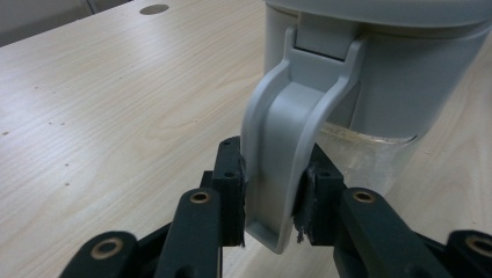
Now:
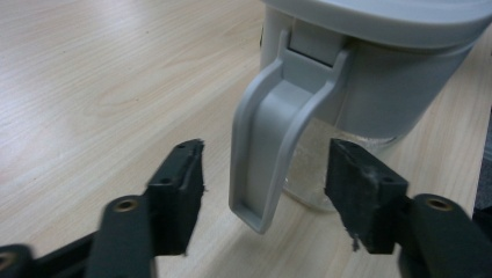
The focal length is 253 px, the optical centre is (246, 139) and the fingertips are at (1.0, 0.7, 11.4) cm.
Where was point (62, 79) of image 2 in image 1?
[122, 104]
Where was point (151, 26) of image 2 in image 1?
[198, 47]
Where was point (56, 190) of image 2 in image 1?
[130, 216]
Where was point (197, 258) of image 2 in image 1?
out of view
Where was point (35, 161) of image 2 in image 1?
[107, 186]
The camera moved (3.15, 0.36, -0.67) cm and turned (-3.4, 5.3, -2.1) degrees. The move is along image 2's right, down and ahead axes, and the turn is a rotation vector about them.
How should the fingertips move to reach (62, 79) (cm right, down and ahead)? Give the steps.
In image 1: (122, 104)
Lens distortion: small
Without the rotation = (122, 104) rotated by (3.4, -5.3, 2.1) degrees = (92, 81)
Parallax in x = 92 - 62 = 30 px
Pixels from centre = 92 - 246 = -154 px
Depth = (focal length * move right - pixels from centre * move ahead) / parallax = (253 * 3.15 - (-154) * (-0.67)) / 30 = (796.95 - 103.18) / 30 = 693.77 / 30 = 23.1 cm
Right of the camera: about -17.0 cm
Down from the camera: about -5.6 cm
From the fingertips = (right, down, depth) - fingertips = (-17.0, -5.6, 23.1) - (1.0, 0.7, 11.4) = (-18.0, -6.3, 11.7) cm
Is that point where the fingertips would close? no
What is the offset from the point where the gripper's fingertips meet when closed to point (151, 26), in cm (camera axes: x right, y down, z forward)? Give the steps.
In image 1: (198, 47)
Lens distortion: small
Without the rotation = (198, 47) rotated by (3.4, -5.3, 2.1) degrees = (176, 25)
Parallax in x = 176 - 151 = 25 px
Pixels from centre = 176 - 246 = -70 px
Depth = (focal length * move right - pixels from centre * move ahead) / parallax = (253 * 3.15 - (-70) * (-0.67)) / 25 = (796.95 - 46.9) / 25 = 750.05 / 25 = 30.0 cm
Right of the camera: about -11.3 cm
Down from the camera: about -13.6 cm
From the fingertips = (right, down, depth) - fingertips = (-11.3, -13.6, 30.0) - (1.0, 0.7, 11.4) = (-12.3, -14.3, 18.6) cm
Is that point where the fingertips would close? no
